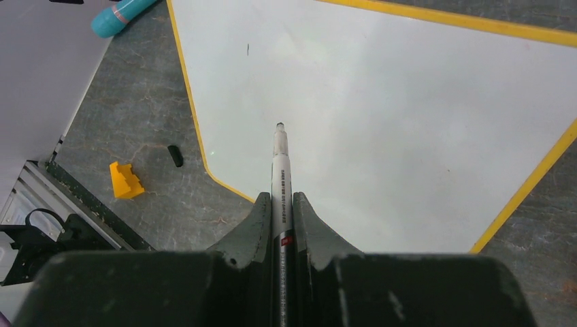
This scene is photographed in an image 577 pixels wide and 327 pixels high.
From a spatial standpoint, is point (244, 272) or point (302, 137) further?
point (302, 137)

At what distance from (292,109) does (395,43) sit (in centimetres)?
11.7

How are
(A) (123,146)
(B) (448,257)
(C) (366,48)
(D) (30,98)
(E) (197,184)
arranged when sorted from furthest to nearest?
(D) (30,98) > (A) (123,146) > (E) (197,184) > (C) (366,48) > (B) (448,257)

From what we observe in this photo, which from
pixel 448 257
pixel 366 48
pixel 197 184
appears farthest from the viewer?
pixel 197 184

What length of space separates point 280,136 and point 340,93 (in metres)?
0.106

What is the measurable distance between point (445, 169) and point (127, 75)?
0.604m

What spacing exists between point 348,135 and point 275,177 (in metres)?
0.141

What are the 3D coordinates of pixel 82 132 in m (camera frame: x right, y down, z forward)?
(-0.431, -0.068, 0.614)

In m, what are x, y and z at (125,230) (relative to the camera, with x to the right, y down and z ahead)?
(-0.304, 0.124, 0.550)

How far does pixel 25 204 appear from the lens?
64.3cm

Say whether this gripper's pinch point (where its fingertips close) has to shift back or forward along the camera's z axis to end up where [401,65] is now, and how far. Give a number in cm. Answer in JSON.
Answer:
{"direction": "forward", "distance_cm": 5.8}

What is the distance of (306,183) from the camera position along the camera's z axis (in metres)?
0.339

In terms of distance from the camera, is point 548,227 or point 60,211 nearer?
point 548,227

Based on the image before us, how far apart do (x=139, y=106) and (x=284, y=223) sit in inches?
22.08

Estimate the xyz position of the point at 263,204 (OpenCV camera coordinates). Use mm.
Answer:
(-9, 16, 119)

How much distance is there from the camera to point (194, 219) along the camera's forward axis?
18.95 inches

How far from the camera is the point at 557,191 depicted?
1.045 ft

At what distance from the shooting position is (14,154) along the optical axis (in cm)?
64.4

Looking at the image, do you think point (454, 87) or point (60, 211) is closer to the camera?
point (454, 87)

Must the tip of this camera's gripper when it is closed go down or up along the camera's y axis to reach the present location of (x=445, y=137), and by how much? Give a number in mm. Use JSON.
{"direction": "up", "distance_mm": 37}

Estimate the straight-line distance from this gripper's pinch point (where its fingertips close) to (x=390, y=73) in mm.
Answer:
132

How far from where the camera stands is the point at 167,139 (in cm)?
52.8

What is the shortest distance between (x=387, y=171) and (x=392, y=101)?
0.066 m

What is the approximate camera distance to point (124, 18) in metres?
0.585

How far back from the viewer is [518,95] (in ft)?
0.575

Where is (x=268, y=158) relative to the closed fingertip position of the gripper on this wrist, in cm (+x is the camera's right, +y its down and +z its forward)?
(-2.1, -2.5, 20.1)

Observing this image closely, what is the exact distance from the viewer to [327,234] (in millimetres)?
89
